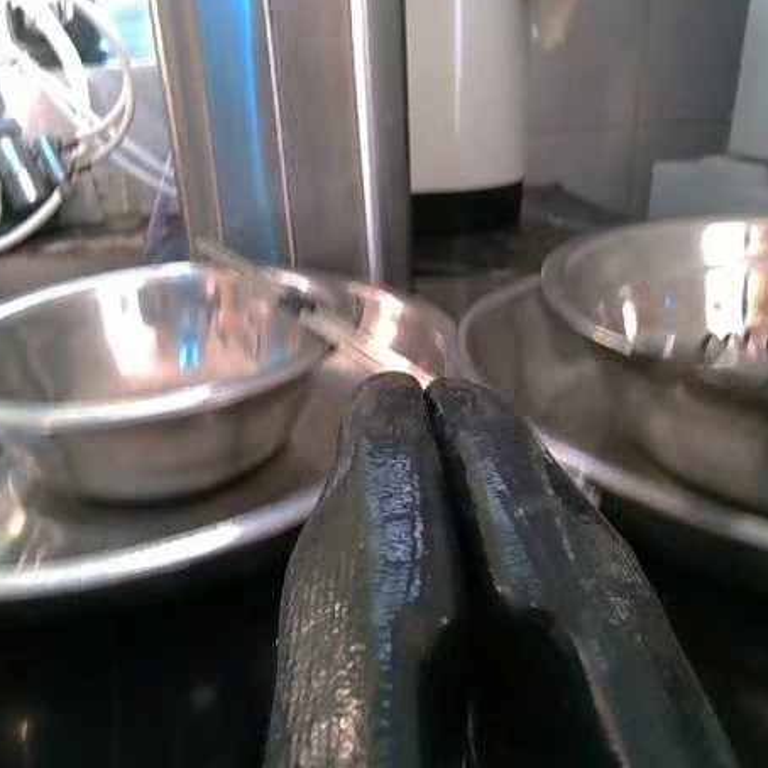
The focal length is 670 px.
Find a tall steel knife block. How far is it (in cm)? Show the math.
Position in the image: (278, 48)
Opposite edges: (172, 124), (407, 118)
Apparent size = √((407 - 172)² + (124 - 118)²) = 235 px
Physical size ≈ 10.5 cm
Distance = focal length × physical size / apparent size = 670 × 10.5 / 235 = 29.9 cm
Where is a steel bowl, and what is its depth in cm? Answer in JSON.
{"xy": [151, 383], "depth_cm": 22.7}
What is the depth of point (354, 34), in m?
0.28
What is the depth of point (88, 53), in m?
0.57
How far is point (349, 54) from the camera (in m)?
0.28
